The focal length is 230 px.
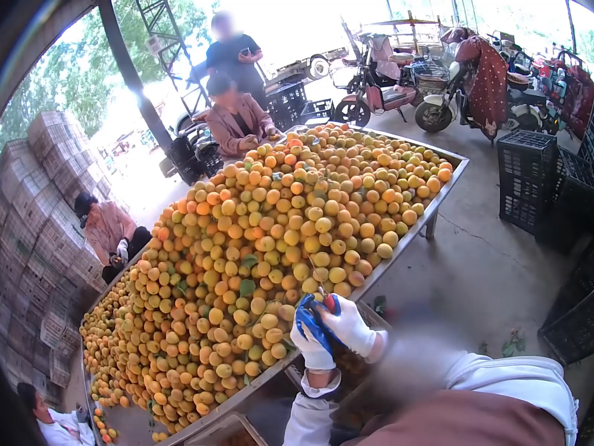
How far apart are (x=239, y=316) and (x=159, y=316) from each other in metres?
0.32

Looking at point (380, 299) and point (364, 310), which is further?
point (380, 299)

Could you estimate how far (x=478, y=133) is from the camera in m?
1.43

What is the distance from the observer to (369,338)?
367 mm

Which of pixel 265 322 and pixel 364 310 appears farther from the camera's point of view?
pixel 364 310

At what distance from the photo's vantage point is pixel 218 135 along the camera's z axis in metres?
1.37

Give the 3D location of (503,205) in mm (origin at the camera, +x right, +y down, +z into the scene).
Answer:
(1139, -110, 876)

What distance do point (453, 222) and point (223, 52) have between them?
2.41m

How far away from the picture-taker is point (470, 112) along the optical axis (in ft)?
4.05

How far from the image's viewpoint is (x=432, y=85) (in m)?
1.26

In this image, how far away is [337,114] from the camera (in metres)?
2.05

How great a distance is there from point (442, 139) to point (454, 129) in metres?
0.20

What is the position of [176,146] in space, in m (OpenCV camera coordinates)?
(-1.567, -0.973, 2.528)

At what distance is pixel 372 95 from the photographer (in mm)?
1849

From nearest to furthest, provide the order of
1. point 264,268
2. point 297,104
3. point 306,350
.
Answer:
point 306,350 < point 264,268 < point 297,104

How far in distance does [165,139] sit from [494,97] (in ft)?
11.38

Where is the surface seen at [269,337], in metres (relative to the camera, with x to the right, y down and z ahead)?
(-0.074, 0.283, 0.514)

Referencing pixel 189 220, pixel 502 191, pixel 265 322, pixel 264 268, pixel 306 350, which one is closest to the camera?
pixel 306 350

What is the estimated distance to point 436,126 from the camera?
5.373 feet

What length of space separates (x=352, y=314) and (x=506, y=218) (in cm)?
120.3

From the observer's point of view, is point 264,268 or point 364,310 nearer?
point 264,268

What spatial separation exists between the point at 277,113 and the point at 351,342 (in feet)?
8.57

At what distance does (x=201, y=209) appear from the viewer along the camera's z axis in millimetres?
700
